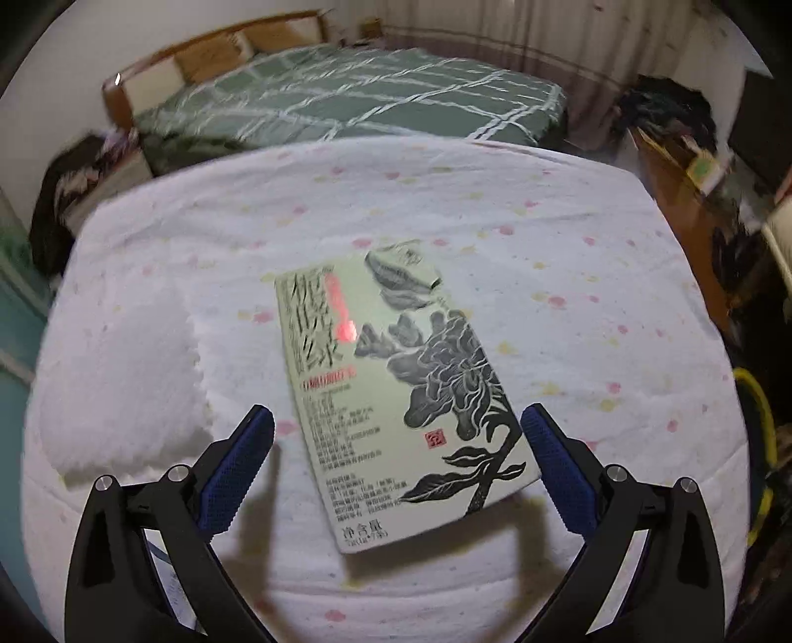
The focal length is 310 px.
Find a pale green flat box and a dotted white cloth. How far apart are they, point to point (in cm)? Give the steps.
Pale green flat box: at (396, 391), depth ~ 9.9 cm
Dotted white cloth: at (569, 297), depth ~ 14.9 cm
Offset in the image plane ~ 10.4 cm
Depth offset = 14.9 - 9.9 = 5.0 cm
Straight-line distance = sqrt(offset in the image plane**2 + depth offset**2) = sqrt(10.4**2 + 5.0**2) = 11.5 cm
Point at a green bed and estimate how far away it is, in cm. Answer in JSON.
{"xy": [347, 104], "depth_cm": 76.6}
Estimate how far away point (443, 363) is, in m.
0.10
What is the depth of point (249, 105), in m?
0.86
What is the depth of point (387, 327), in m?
0.11
